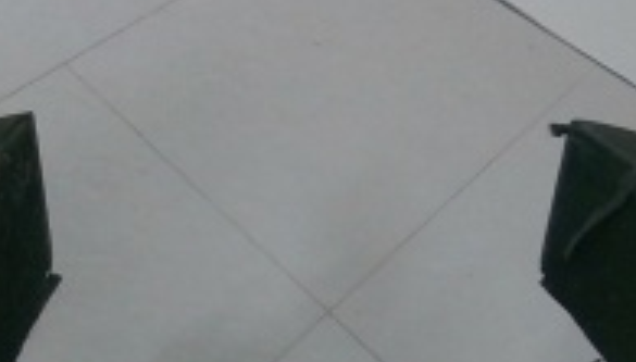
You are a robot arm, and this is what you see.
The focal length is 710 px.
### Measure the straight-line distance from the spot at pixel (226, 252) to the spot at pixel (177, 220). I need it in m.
That's roughly 0.013 m.

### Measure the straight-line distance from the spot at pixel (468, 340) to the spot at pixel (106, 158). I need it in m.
That's roughly 0.089 m.

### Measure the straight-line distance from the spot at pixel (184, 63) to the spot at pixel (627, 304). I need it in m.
That's roughly 0.123 m.

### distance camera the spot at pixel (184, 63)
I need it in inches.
7.1 in or so.

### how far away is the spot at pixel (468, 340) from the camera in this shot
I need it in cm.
That's 14.7 cm.

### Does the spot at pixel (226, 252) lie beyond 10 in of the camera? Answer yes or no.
no

